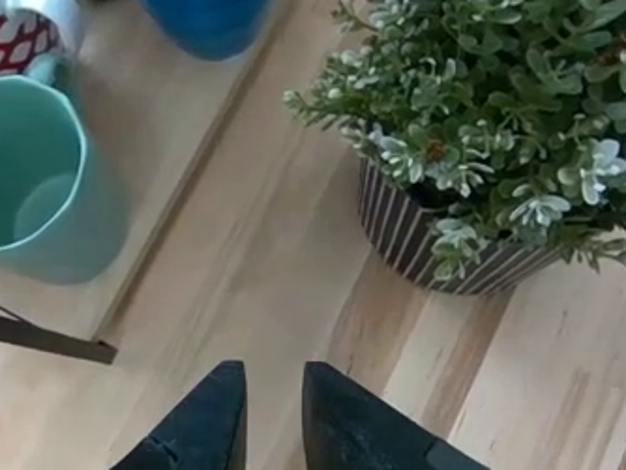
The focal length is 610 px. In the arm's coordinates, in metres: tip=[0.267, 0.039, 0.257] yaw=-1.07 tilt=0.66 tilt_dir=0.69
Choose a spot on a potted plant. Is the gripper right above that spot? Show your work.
Potted plant: pixel (551, 100)
Where the gripper would land: (310, 444)
Gap right in the image ≈ 0.086 m
Gap up in the image ≈ 0.100 m
Image right, in the arm's axes = (cos(yaw), sin(yaw)) = (cos(-1.07), sin(-1.07)) = (0.480, -0.877)
Image up, in the arm's axes = (-sin(yaw), cos(yaw)) = (0.877, 0.480)
Move = gap right × image right + gap up × image up = 0.086 × (0.480, -0.877) + 0.100 × (0.877, 0.480) = (0.129, -0.027) m
Goal = tip + move = (0.267, 0.039) + (0.129, -0.027) = (0.396, 0.012) m
Distance to move = √(0.129² + (-0.027)²) = 0.132 m
Lined up (within 0.02 m)? 0.132 ≥ 0.02, so no
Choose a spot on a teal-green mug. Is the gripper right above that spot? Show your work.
Teal-green mug: pixel (15, 197)
Where the gripper would land: (310, 444)
Gap right in the image ≈ -0.165 m
Gap up in the image ≈ 0.138 m
Image right, in the arm's axes = (cos(yaw), sin(yaw)) = (cos(-1.07), sin(-1.07)) = (0.480, -0.877)
Image up, in the arm's axes = (-sin(yaw), cos(yaw)) = (0.877, 0.480)
Move = gap right × image right + gap up × image up = -0.165 × (0.480, -0.877) + 0.138 × (0.877, 0.480) = (0.042, 0.211) m
Goal = tip + move = (0.267, 0.039) + (0.042, 0.211) = (0.309, 0.250) m
Distance to move = √(0.042² + 0.211²) = 0.215 m
Lined up (within 0.02 m)? 0.215 ≥ 0.02, so no
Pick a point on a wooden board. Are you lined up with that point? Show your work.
Wooden board: pixel (156, 94)
Where the gripper would land: (310, 444)
Gap right in the image ≈ -0.087 m
Gap up in the image ≈ 0.213 m
Image right, in the arm's axes = (cos(yaw), sin(yaw)) = (cos(-1.07), sin(-1.07)) = (0.480, -0.877)
Image up, in the arm's axes = (-sin(yaw), cos(yaw)) = (0.877, 0.480)
Move = gap right × image right + gap up × image up = -0.087 × (0.480, -0.877) + 0.213 × (0.877, 0.480) = (0.145, 0.179) m
Goal = tip + move = (0.267, 0.039) + (0.145, 0.179) = (0.412, 0.218) m
Distance to move = √(0.145² + 0.179²) = 0.230 m
Lined up (within 0.02 m)? 0.230 ≥ 0.02, so no
